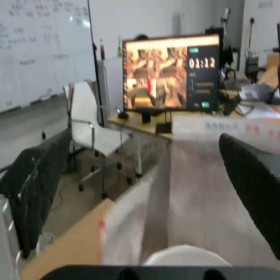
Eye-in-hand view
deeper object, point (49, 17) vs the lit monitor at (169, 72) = point (49, 17)
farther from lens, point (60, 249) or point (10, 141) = point (10, 141)
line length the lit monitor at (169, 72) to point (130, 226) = 1.12 meters
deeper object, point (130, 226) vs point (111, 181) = point (111, 181)
